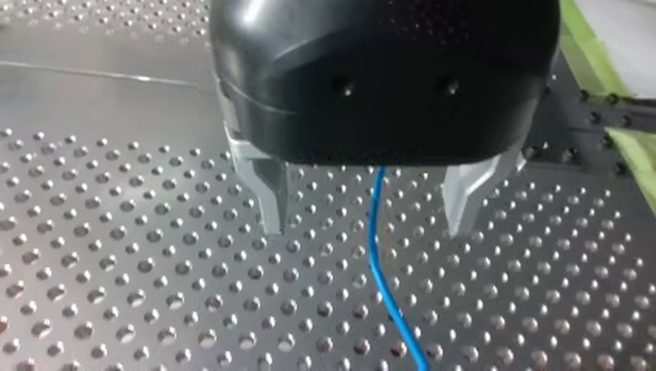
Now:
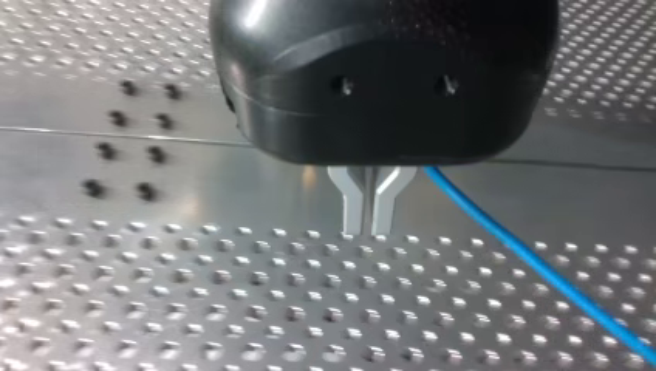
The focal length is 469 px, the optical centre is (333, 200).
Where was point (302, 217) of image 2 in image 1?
[69, 125]
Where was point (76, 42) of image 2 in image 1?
out of view
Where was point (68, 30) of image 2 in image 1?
out of view
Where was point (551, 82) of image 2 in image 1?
hidden
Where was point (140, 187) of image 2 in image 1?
out of view
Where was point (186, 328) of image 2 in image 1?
out of view
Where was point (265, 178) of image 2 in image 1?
[47, 93]
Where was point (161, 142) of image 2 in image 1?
out of view
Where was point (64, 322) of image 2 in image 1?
out of view
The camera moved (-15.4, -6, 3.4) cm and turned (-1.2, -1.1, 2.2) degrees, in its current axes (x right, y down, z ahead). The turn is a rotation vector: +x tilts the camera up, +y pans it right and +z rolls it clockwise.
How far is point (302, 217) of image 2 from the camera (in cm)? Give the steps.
Same point in image 1: (69, 125)
Lens distortion: small
With the camera's turn undone = (69, 125) rotated by (1.2, 1.1, -2.2) degrees = (77, 126)
Disparity in x = 77 - 302 = -225 px
Pixels from centre = 77 - 333 = -256 px
Depth = (focal length * move right - pixels from centre * move ahead) / disparity = (469 * (-15.4) - (-256) * 3.4) / (-225) = (-7222.6 - (-870.4)) / (-225) = -6352.2 / (-225) = 28.2 cm
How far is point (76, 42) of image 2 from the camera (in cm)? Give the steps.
Same point in image 1: out of view, so can't triangulate
Estimated depth ≈ 36.0 cm
